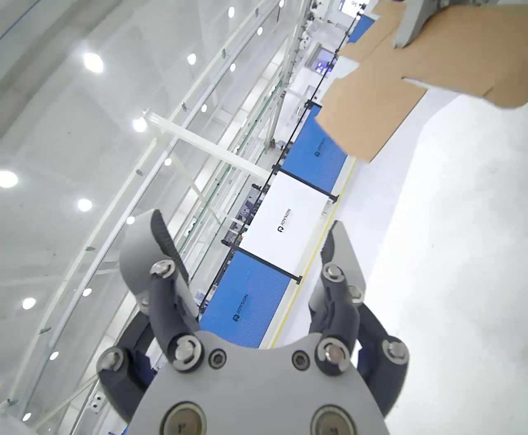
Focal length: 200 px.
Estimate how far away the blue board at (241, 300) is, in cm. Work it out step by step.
True size: about 86.0 cm
Edges: (217, 288), (272, 316)
Apparent size = sqrt((272 - 217)^2 + (316 - 288)^2) = 62 px
Depth = focal length * true size / apparent size = 200 * 86.0 / 62 = 277.4 cm
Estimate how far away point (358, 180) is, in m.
2.653
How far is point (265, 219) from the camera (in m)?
2.973
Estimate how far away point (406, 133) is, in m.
2.018
